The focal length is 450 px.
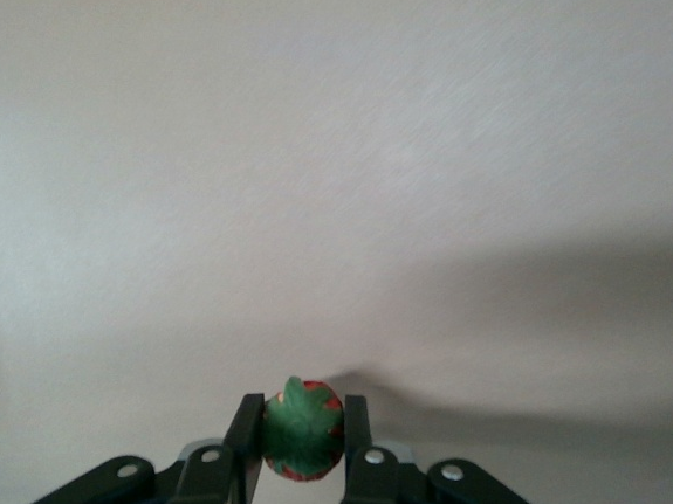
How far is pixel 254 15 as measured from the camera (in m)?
0.176

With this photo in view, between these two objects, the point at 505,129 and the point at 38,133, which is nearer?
the point at 505,129

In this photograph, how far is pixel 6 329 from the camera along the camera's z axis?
27.5cm

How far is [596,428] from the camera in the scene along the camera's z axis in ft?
0.458

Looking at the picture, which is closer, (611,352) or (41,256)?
(611,352)

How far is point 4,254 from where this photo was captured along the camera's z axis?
267 millimetres

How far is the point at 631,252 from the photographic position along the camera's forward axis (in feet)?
0.429

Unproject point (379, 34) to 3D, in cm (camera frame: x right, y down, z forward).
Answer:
(1.5, -7.5, 15.5)

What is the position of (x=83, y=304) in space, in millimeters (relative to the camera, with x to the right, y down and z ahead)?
(-135, 28, 240)

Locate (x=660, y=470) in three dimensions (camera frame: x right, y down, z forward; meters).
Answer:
(0.097, 0.065, 0.133)

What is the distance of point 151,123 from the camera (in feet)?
0.671

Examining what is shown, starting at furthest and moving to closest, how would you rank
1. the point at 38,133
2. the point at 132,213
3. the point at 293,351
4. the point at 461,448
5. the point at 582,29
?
the point at 38,133, the point at 132,213, the point at 293,351, the point at 461,448, the point at 582,29

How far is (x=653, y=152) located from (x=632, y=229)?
22 mm

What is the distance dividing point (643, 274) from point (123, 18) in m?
0.230

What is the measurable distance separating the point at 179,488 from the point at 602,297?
0.127 m

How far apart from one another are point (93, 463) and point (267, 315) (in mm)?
157

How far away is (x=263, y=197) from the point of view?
0.600ft

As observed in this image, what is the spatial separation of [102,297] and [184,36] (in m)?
0.134

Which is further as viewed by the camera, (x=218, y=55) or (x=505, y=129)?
(x=218, y=55)

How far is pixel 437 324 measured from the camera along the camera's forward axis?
0.519 ft

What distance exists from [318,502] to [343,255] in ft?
0.348

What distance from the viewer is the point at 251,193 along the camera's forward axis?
185 millimetres

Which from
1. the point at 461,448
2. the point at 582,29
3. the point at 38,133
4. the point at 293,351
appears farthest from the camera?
the point at 38,133
